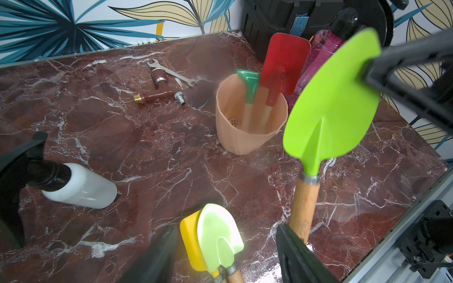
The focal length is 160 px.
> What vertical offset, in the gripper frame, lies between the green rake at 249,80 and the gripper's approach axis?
4.5 centimetres up
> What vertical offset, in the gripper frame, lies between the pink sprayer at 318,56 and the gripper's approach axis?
8.6 centimetres up
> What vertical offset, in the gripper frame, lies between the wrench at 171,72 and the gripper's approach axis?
4.8 centimetres up
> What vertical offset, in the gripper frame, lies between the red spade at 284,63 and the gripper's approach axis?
7.6 centimetres up
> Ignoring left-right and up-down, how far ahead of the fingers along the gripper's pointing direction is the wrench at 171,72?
roughly 41.7 centimetres
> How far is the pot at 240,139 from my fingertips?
roughly 20.0 centimetres
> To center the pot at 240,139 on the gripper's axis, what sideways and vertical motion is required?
2.6 centimetres right, then 4.0 centimetres down
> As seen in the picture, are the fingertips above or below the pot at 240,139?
below
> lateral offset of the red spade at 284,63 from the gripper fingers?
10.3 centimetres right
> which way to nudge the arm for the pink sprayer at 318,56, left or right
right
